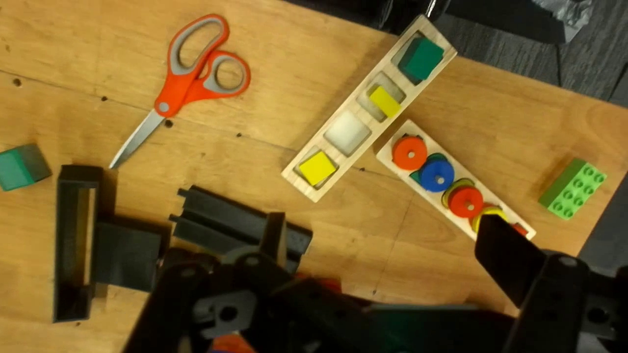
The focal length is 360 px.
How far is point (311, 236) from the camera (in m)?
0.428
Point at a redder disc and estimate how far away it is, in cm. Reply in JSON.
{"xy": [465, 201], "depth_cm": 39.6}
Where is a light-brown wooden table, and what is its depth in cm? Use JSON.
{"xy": [353, 245], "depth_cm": 44.5}
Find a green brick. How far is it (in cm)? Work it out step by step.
Pixel: (571, 188)
Endpoints: (559, 176), (586, 201)
Size in the image = √((586 - 559)² + (201 - 176)²) = 37 px
True size ≈ 3.9 cm
Depth = focal length · true size / size in the image = 360 · 3.9 / 37 = 37.9 cm
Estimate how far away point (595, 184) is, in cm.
39.5
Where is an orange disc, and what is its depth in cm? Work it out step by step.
Pixel: (410, 153)
Endpoints: (391, 152), (427, 154)
Size in the image = √((427 - 391)² + (154 - 152)²) = 36 px
True size ≈ 3.8 cm
Depth = focal length · true size / size in the image = 360 · 3.8 / 36 = 38.0 cm
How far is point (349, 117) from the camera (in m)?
0.387
